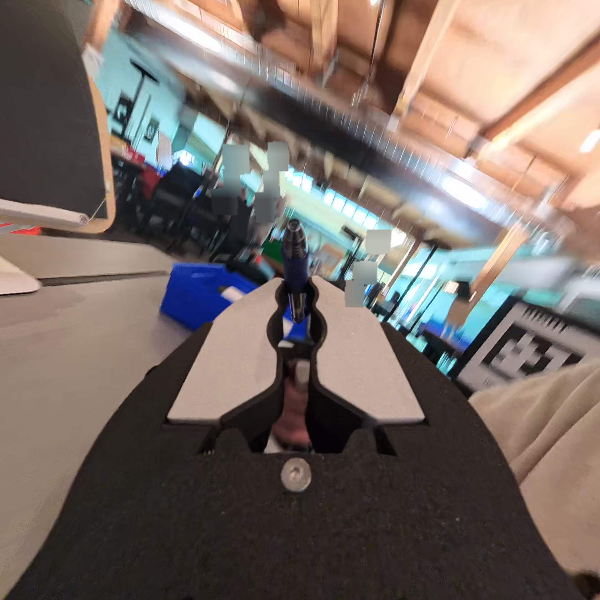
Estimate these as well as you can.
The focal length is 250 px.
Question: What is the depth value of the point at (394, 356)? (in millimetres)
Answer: 80

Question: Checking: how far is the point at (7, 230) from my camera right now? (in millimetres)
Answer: 335

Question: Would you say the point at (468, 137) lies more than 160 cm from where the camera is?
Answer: yes

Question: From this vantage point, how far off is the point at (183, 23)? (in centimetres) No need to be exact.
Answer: 353

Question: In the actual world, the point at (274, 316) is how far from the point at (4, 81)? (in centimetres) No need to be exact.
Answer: 42

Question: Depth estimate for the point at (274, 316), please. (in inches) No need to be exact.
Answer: 4

